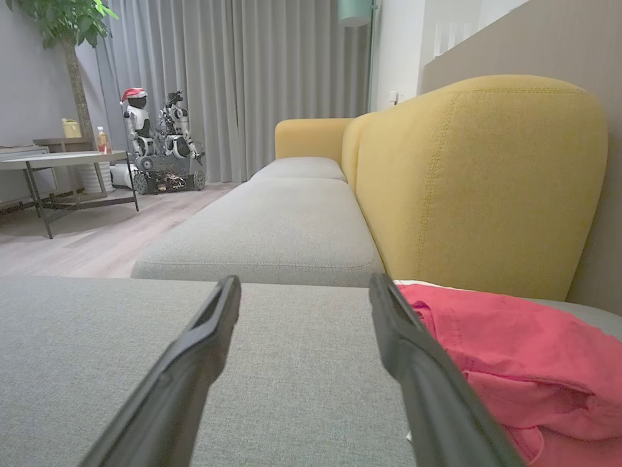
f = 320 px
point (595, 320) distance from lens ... 41 centimeters
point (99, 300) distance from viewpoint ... 41 centimeters
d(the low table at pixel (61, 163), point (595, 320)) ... 239 centimeters
